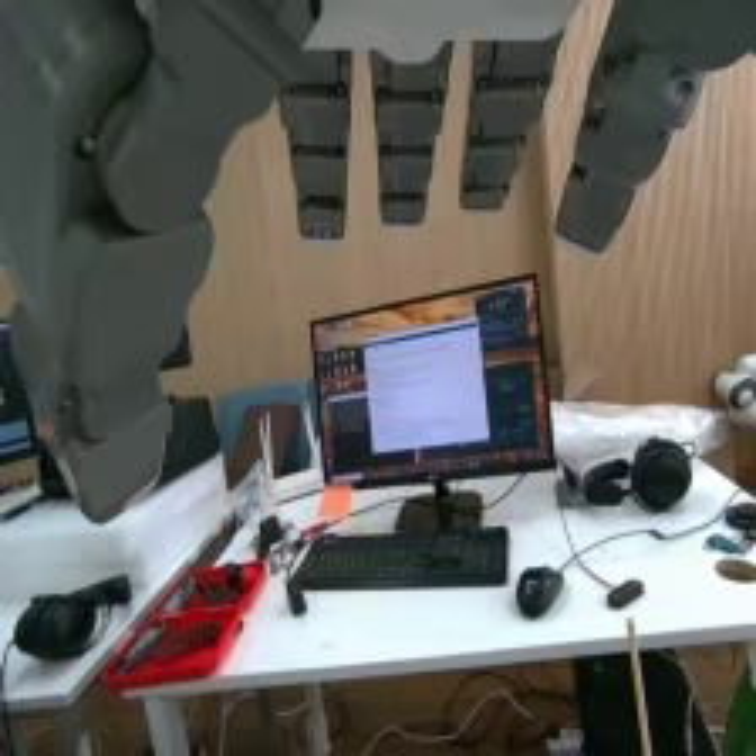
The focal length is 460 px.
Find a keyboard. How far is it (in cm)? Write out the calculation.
Location: (477, 558)
Opposite edges: (304, 562), (507, 556)
Span in pixels = √((507 - 304)² + (562 - 556)²) = 203 px
Physical span ≈ 41.4 cm
Distance from the camera = focal length · physical span / span in pixels = 460 · 41.4 / 203 = 93.8 cm
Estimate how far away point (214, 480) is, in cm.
128.9
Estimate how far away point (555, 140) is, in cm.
226.2
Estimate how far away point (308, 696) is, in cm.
147.8
